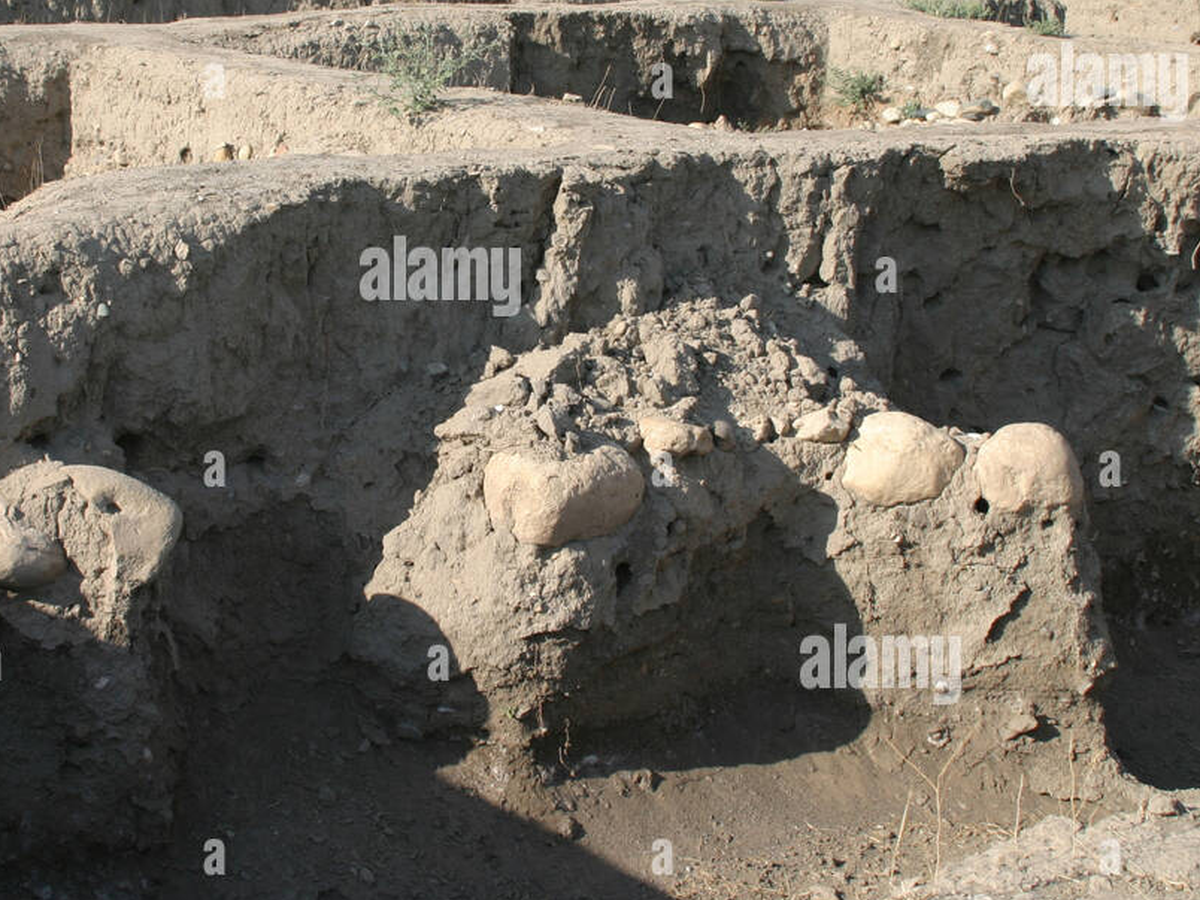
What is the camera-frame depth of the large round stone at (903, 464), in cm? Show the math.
Edges: (844, 459), (964, 459)
True span parallel to the image plane ≈ 33.5 cm
Apparent span = 964 - 844 = 120 px
Focal length ≈ 1630 px
Distance from the camera = focal length × true span / apparent span = 1630 × 33.5 / 120 = 455.0 cm
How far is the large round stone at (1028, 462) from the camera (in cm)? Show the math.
Edges: (973, 468), (1080, 469)
True span parallel to the image plane ≈ 29.7 cm
Apparent span = √((1080 - 973)² + (469 - 468)²) = 107 px
Distance from the camera = focal length × true span / apparent span = 1630 × 29.7 / 107 = 452.4 cm
